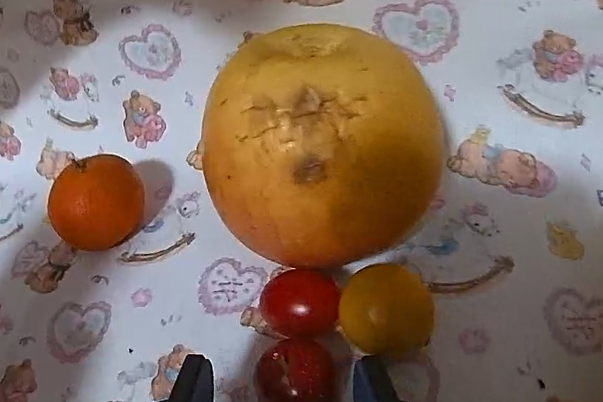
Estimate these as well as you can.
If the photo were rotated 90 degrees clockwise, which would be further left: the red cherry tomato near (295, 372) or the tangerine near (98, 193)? The red cherry tomato
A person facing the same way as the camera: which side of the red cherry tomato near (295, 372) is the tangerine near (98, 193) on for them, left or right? Left
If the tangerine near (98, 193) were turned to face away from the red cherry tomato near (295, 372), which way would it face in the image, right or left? Left
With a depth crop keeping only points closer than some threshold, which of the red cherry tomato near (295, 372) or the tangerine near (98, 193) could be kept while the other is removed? The red cherry tomato
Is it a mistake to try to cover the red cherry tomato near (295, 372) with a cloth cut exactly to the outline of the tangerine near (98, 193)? No
